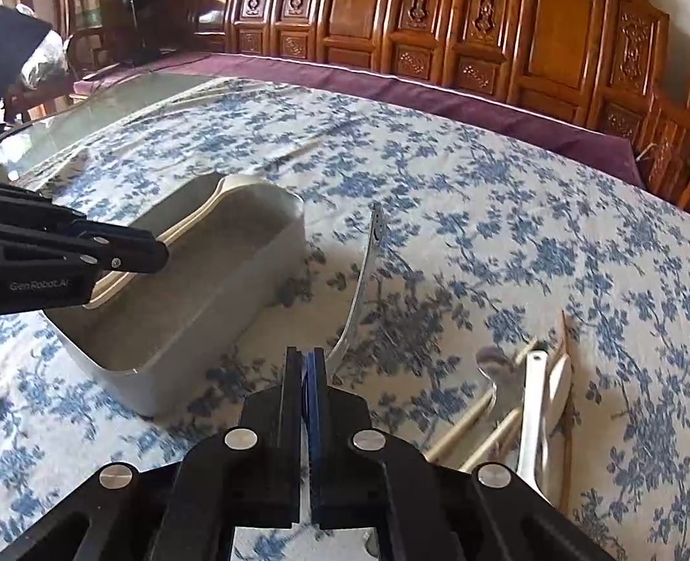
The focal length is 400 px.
point [241, 457] vs point [615, 420] farther: point [615, 420]
point [290, 114] or point [1, 234] in front: point [1, 234]
camera range to point [475, 436] (centimeters): 23.6
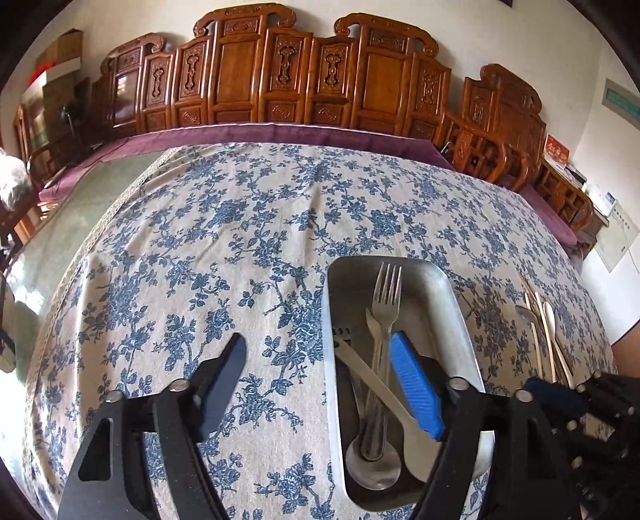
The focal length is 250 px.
point [243, 428] or point [443, 321] in front: point [243, 428]
camera range to point [341, 385] (centimeters): 19.7
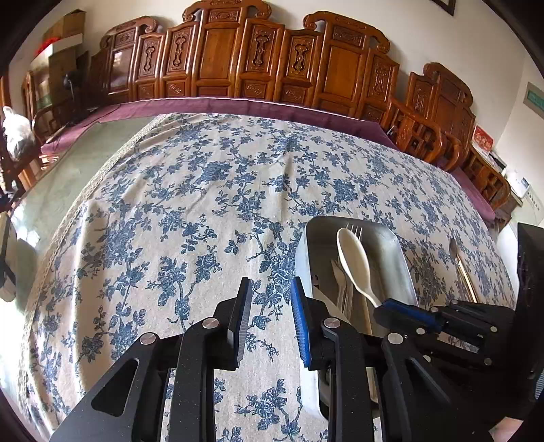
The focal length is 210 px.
point [185, 272] or point [267, 189] in front: point [185, 272]
camera range to point [275, 220] (centimeters): 28.6
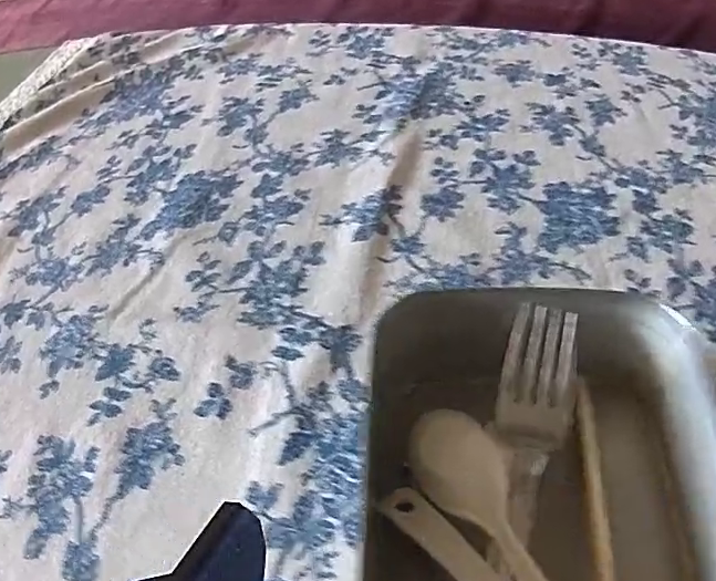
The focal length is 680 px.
point [6, 79] or point [408, 128] in front: point [408, 128]
camera range to point [484, 474] (centimeters): 22.7
